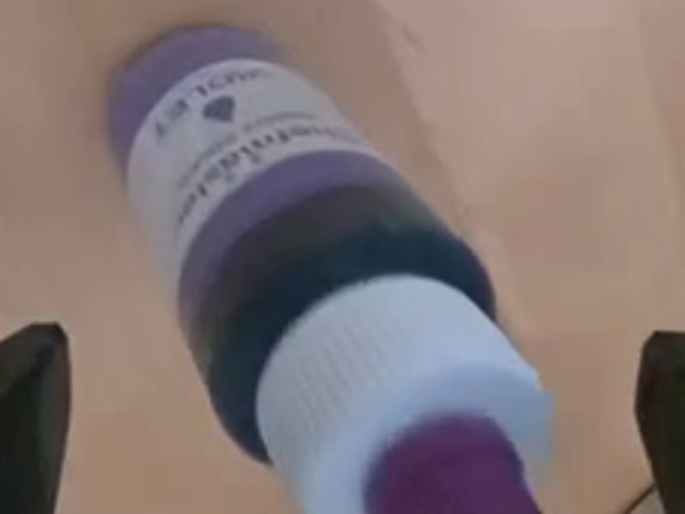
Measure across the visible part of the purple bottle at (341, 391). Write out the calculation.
Physical span ≈ 3.0 cm
Opposite edges: (239, 443), (492, 317)
Apparent span = √((492 − 239)² + (443 − 317)²) = 283 px
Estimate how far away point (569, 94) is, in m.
0.199
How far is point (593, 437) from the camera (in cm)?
24.6
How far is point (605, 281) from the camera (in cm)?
22.4
